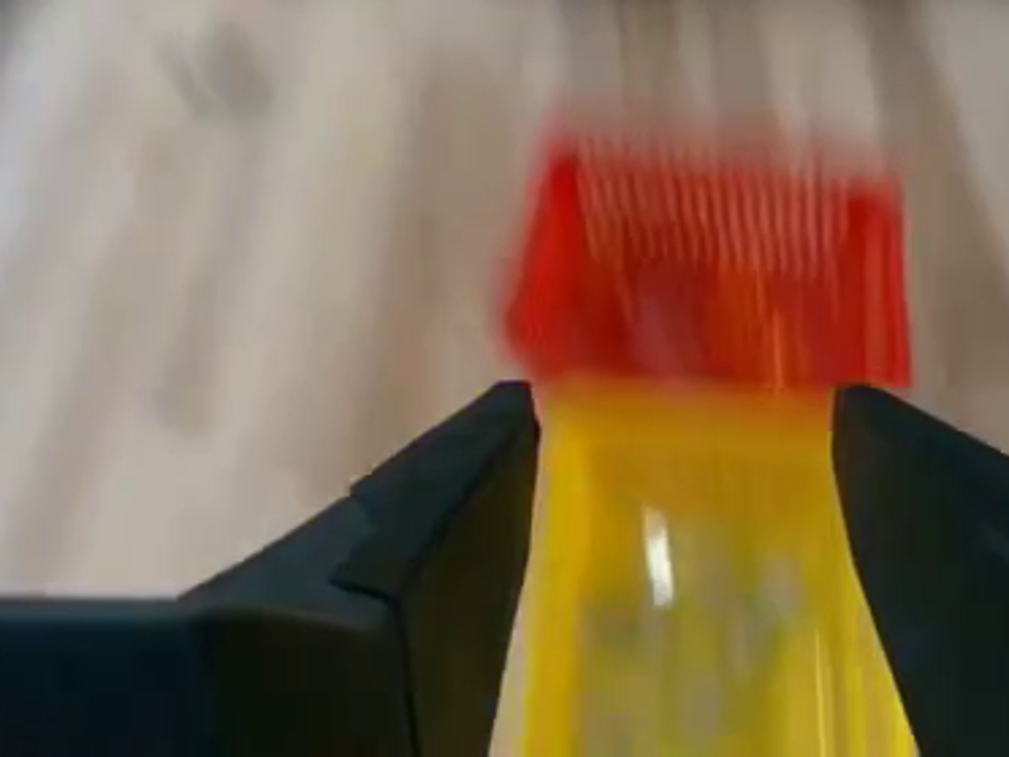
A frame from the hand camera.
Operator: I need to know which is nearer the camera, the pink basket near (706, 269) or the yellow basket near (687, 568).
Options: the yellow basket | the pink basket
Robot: the yellow basket
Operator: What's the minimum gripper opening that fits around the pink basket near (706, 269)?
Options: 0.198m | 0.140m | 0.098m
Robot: 0.098m
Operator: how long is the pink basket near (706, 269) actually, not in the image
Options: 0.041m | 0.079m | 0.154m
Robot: 0.154m
